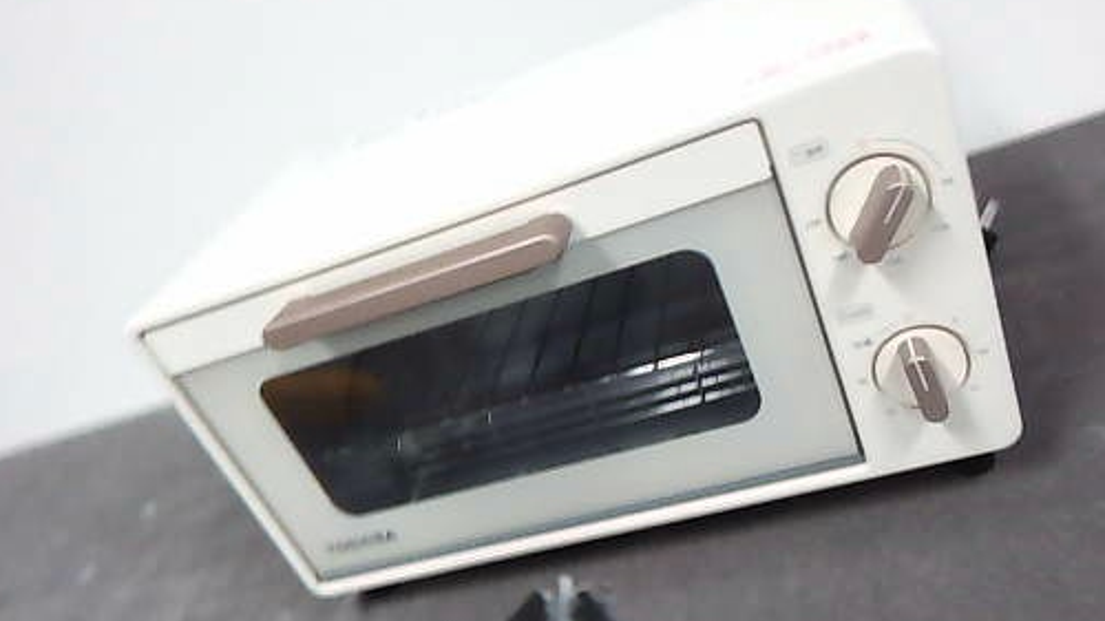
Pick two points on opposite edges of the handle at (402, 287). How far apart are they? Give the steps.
Real size ≈ 13.3 cm
Opposite edges: (264, 335), (569, 231)
Apparent size = √((569 − 264)² + (335 − 231)²) = 322 px
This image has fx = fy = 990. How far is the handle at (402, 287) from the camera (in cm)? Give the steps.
Distance = focal length × real size ÷ apparent size = 990 × 13.3 ÷ 322 = 40.9 cm
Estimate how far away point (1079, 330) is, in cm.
51.2
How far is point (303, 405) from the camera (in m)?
0.46
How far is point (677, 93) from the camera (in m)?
0.41
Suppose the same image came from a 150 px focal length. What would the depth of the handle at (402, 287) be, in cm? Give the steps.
Distance = focal length × real size ÷ apparent size = 150 × 13.3 ÷ 322 = 6.2 cm
